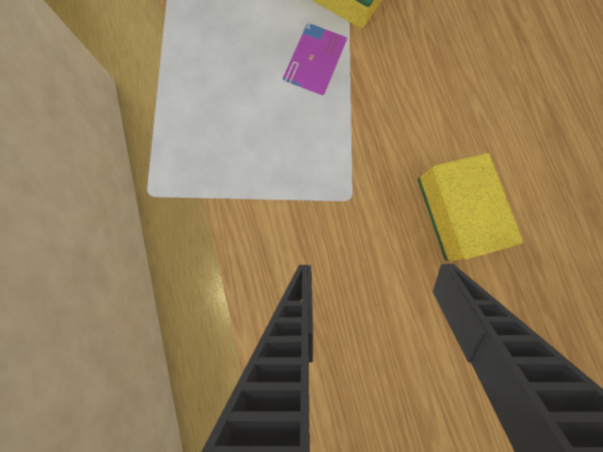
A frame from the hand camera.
**Question:** how far ahead along the gripper direction is the sponge @ (468, 208)
1. 0.164 metres
2. 0.287 metres
**Answer:** 1. 0.164 metres

**Question:** Report fingertip-to-card range.
1. 2.187 metres
2. 0.611 metres
3. 1.156 metres
4. 0.323 metres
**Answer:** 4. 0.323 metres

**Question:** How far must the jaws travel forward to reach the level of the point at (375, 69)?
1. 1.664 metres
2. 0.546 metres
3. 0.954 metres
4. 0.313 metres
**Answer:** 4. 0.313 metres

**Question:** If I wanted my jaws lined up with the sponge @ (468, 208), how far would I slide sideways?
1. right 0.134 metres
2. left 0.134 metres
**Answer:** 1. right 0.134 metres

